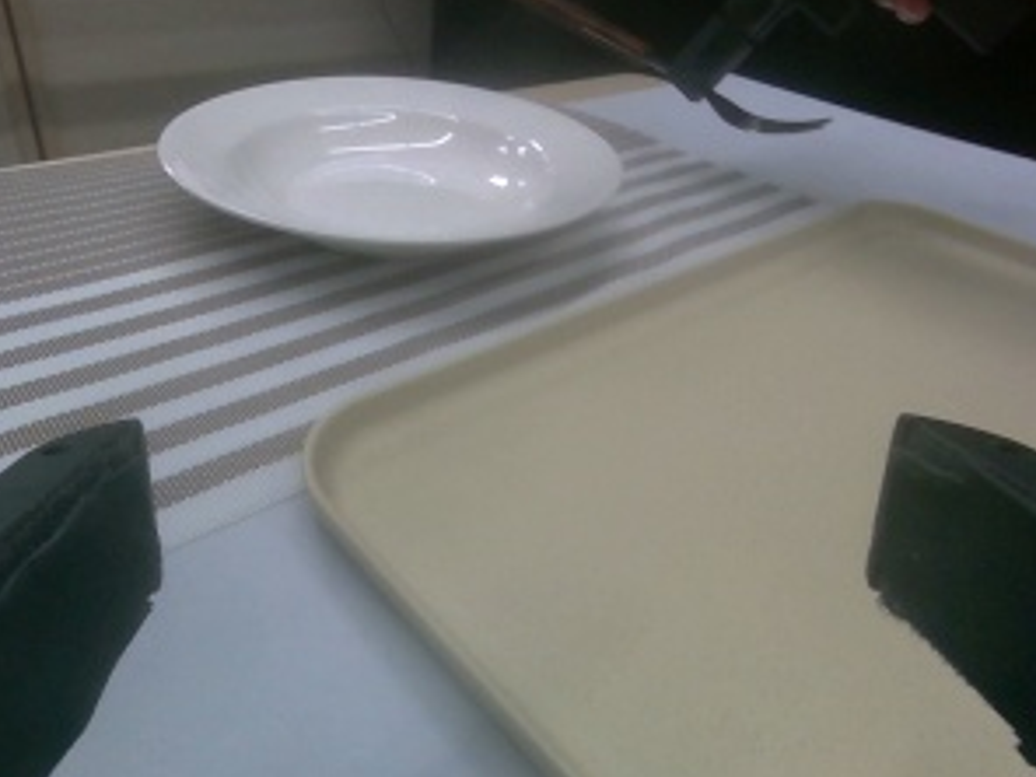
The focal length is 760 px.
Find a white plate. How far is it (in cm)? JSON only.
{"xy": [393, 152], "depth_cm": 41.6}
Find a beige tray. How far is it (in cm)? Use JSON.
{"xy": [743, 435], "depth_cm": 25.1}
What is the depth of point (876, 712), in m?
0.173
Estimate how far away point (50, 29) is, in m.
1.275
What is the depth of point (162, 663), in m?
0.173
